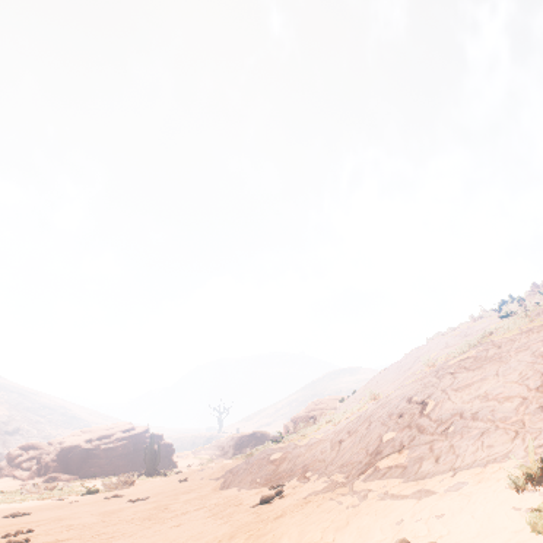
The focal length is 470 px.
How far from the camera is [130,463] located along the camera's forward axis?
43.6 metres

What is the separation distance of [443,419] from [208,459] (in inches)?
1955

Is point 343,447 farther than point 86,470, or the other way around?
point 86,470

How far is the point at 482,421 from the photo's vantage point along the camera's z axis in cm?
602

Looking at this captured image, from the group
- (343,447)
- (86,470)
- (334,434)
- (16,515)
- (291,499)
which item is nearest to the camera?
(291,499)

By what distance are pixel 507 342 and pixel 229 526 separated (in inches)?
238

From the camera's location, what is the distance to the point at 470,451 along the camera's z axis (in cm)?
550

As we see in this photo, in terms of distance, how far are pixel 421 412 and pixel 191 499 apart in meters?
7.58

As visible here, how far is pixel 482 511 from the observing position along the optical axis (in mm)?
3814

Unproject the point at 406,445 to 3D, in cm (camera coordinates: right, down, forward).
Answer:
(213, 278, 681)

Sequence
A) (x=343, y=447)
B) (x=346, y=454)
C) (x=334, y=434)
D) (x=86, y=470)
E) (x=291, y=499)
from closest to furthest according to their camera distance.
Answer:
(x=291, y=499) → (x=346, y=454) → (x=343, y=447) → (x=334, y=434) → (x=86, y=470)

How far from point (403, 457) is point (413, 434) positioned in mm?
666

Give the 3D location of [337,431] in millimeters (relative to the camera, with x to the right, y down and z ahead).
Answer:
(1672, 4052, 11092)

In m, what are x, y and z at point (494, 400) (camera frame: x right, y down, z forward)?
(3.33, 1.94, 6.33)

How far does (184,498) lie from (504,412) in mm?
9896

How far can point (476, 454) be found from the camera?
17.6 ft

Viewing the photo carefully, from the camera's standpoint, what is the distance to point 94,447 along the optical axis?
141 ft

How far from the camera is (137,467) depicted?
44238 millimetres

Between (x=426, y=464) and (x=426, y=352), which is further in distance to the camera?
(x=426, y=352)

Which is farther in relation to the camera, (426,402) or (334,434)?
(334,434)

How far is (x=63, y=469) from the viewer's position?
41342 mm

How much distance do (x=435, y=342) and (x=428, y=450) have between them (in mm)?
10910

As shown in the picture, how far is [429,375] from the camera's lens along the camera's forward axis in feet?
31.2
